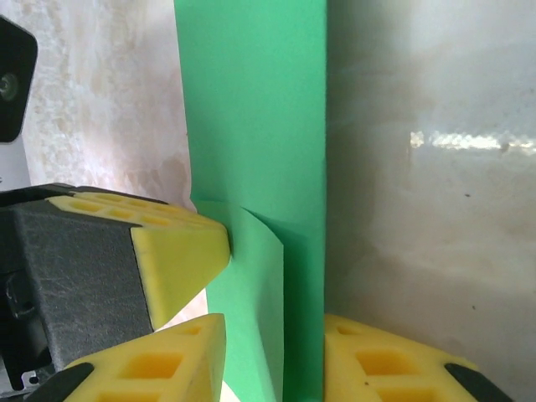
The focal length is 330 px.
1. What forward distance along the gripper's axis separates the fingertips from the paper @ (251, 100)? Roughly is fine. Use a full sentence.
The forward distance from the fingertips along the tool axis to the paper @ (251, 100) is 3 cm.
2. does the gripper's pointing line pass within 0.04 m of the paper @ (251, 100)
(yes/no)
No
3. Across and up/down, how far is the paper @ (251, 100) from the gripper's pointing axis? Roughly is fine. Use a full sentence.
To center the paper @ (251, 100) on the tool axis, the gripper moves 1 cm left and 6 cm up.
